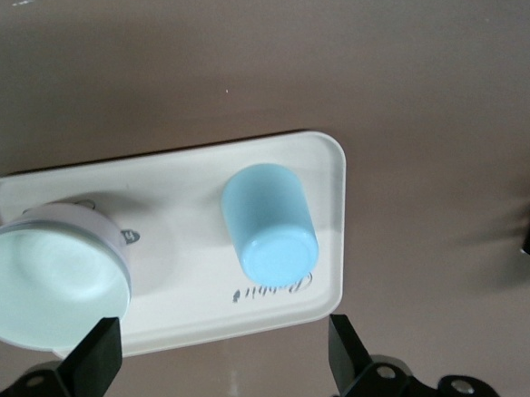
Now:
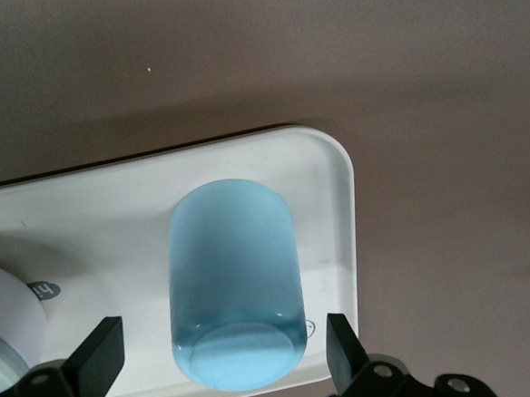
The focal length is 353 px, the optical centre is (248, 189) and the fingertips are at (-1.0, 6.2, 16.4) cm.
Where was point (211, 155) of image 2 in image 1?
[254, 147]
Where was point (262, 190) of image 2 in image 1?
[287, 171]
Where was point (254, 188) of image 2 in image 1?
[282, 169]
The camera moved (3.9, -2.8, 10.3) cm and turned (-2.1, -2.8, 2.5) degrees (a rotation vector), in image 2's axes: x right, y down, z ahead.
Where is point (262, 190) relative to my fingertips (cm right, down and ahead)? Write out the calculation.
Match in image 1: (287, 171)
Lens distortion: small
Without the rotation = (287, 171) rotated by (2.1, 2.8, -2.5) degrees = (304, 156)
Shift in x = 304 − 262 = 42 px
Pixels from centre = 304 − 248 = 56 px
Depth = (focal length × move right − pixels from centre × move ahead) ÷ shift = (353 × 3.9 − 56 × 10.3) ÷ 42 = (1376.7 − 576.8) ÷ 42 = 799.9 ÷ 42 = 19.0 cm
Right of the camera = (x − centre x) × depth ÷ focal length = (262 − 248) × 19.0 ÷ 353 = 0.8 cm
Down from the camera = (y − centre y) × depth ÷ focal length = (190 − 189) × 19.0 ÷ 353 = 0.1 cm
From the fingertips = (right, down, depth) − fingertips = (0.8, 0.1, 19.0) − (-1.0, 6.2, 16.4) = (1.8, -6.1, 2.6) cm
Between the fingers? no
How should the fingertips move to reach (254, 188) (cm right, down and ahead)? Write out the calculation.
Match in image 1: (282, 169)
Lens distortion: small
Without the rotation = (282, 169) rotated by (2.1, 2.8, -2.5) degrees = (298, 154)
Shift in x = 298 − 254 = 44 px
Pixels from centre = 298 − 248 = 50 px
Depth = (focal length × move right − pixels from centre × move ahead) ÷ shift = (353 × 3.9 − 50 × 10.3) ÷ 44 = (1376.7 − 515) ÷ 44 = 861.7 ÷ 44 = 19.6 cm
Right of the camera = (x − centre x) × depth ÷ focal length = (254 − 248) × 19.6 ÷ 353 = 0.3 cm
Down from the camera = (y − centre y) × depth ÷ focal length = (188 − 189) × 19.6 ÷ 353 = -0.1 cm
From the fingertips = (right, down, depth) − fingertips = (0.3, -0.1, 19.6) − (-1.0, 6.2, 16.4) = (1.3, -6.3, 3.2) cm
Between the fingers? no
